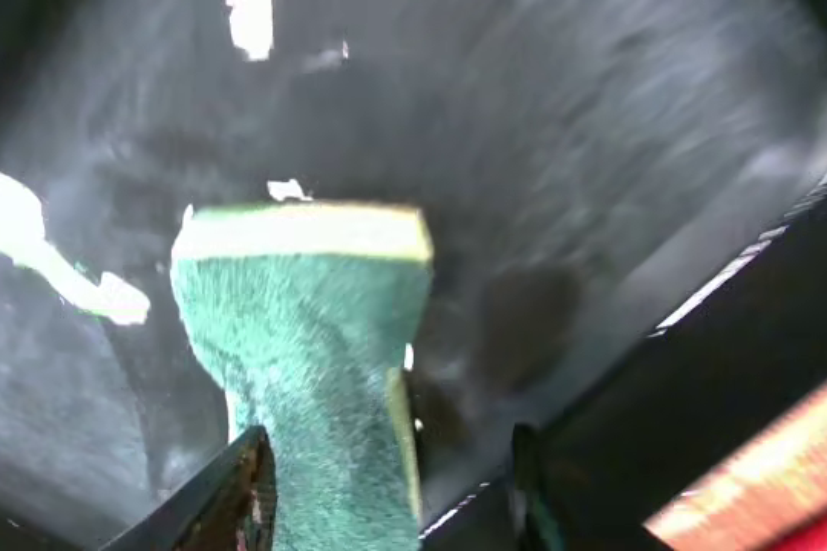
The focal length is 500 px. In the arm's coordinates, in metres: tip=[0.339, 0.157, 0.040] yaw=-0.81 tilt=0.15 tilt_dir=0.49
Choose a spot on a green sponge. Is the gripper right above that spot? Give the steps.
Green sponge: at (308, 352)
Going straight down, the gripper lands at: (384, 358)
Gap right in the picture ≈ -0.020 m
Gap up in the picture ≈ 0.002 m
Picture right, in the arm's axes = (cos(yaw), sin(yaw)) = (cos(-0.81), sin(-0.81)) = (0.689, -0.724)
Picture up, in the arm's axes = (-sin(yaw), cos(yaw)) = (0.724, 0.689)
Move = gap right · picture right + gap up · picture up = -0.020 · (0.689, -0.724) + 0.002 · (0.724, 0.689) = (-0.012, 0.016) m
Target = tip + move = (0.339, 0.157) + (-0.012, 0.016) = (0.327, 0.173) m
Length of the move = √((-0.012)² + 0.016²) = 0.02000 m
Lined up (within 0.02 m)? 0.02000 ≥ 0.02, so no
